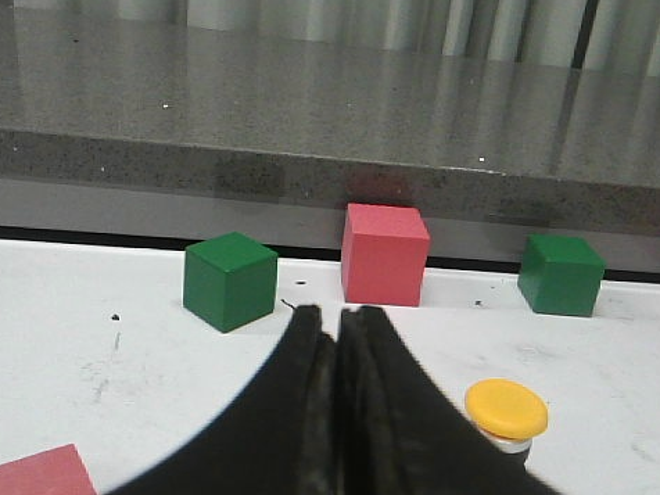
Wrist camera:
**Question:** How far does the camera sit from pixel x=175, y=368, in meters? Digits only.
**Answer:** 0.434

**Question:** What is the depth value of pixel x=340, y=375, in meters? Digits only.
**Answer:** 0.115

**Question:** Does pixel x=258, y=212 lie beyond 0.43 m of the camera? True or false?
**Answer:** True.

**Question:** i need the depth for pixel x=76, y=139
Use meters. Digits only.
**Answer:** 0.536

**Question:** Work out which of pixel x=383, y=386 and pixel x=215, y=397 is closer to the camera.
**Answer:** pixel x=383, y=386

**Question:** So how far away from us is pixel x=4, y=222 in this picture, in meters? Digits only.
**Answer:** 0.570

